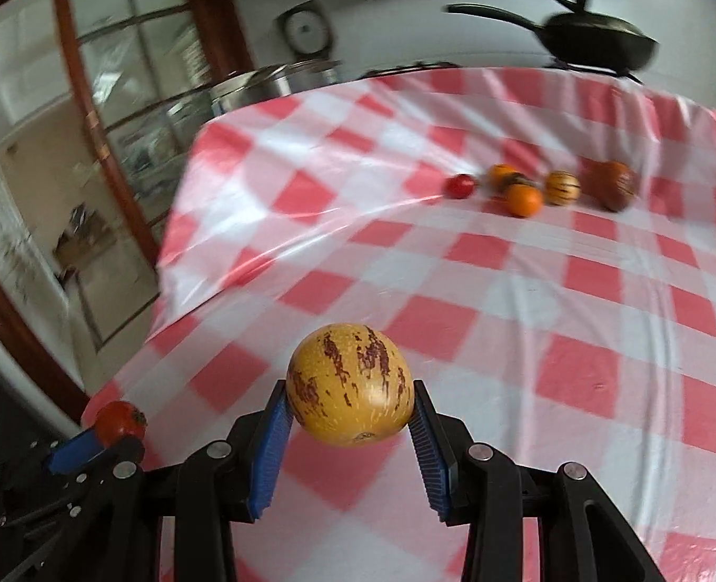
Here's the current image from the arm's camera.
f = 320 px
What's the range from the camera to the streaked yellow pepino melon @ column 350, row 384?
~96 mm
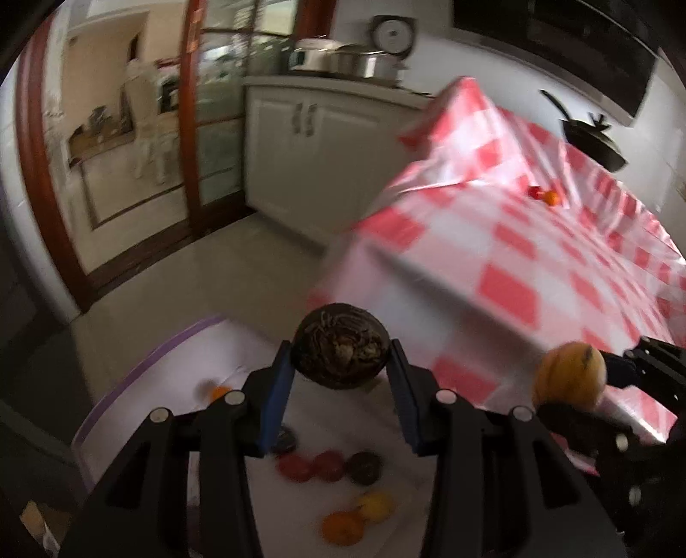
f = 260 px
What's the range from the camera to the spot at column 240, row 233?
~1352 mm
